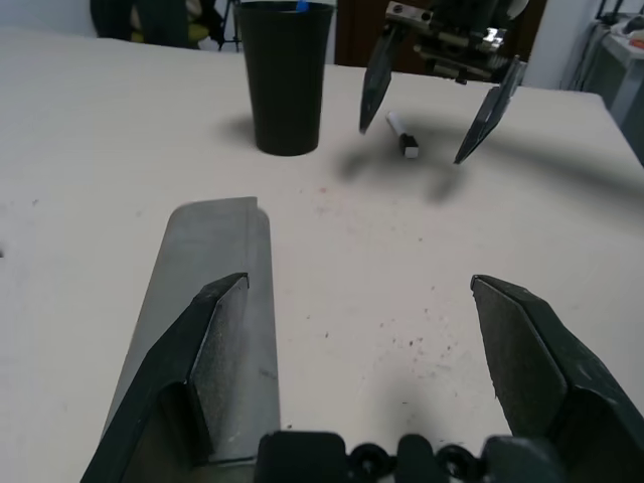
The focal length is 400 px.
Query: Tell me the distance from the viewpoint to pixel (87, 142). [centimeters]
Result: 37.1 centimeters
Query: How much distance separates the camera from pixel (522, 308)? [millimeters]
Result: 89 millimeters
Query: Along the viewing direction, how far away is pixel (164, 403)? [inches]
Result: 2.8 inches
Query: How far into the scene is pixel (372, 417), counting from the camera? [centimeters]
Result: 15.5 centimeters
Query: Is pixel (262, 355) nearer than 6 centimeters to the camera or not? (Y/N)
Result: N
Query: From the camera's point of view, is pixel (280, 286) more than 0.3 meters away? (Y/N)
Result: N
